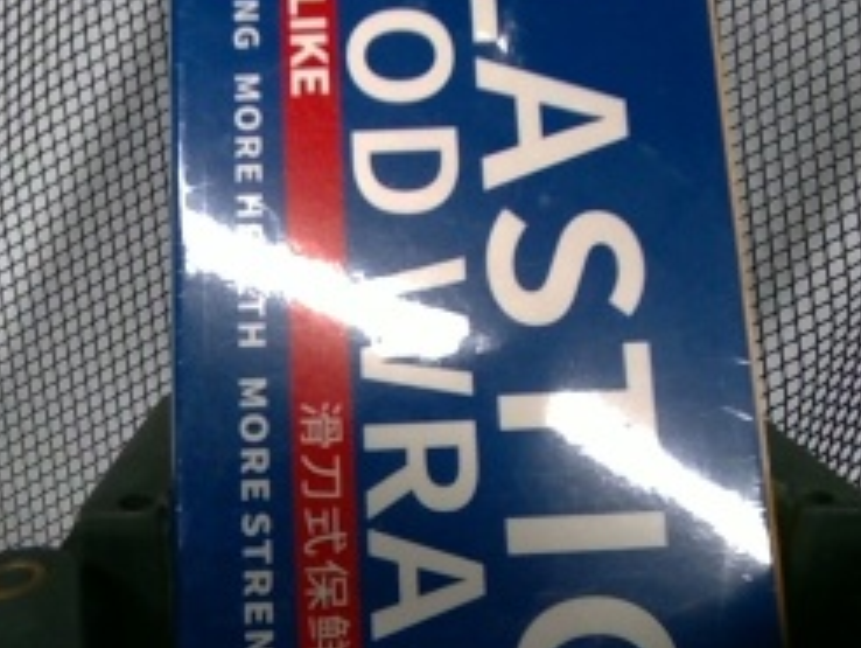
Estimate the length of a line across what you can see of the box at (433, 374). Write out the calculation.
Actual span ≈ 4.8 cm
Edges: (176, 374), (750, 374)
Apparent span = 750 - 176 = 574 px
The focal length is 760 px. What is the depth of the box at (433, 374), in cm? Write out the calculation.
Depth = focal length * actual span / apparent span = 760 * 4.8 / 574 = 6.4 cm
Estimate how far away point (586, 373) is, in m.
0.062
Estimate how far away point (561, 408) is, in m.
0.062
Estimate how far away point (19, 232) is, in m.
0.184
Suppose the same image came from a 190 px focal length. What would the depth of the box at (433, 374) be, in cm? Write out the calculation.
Depth = focal length * actual span / apparent span = 190 * 4.8 / 574 = 1.6 cm
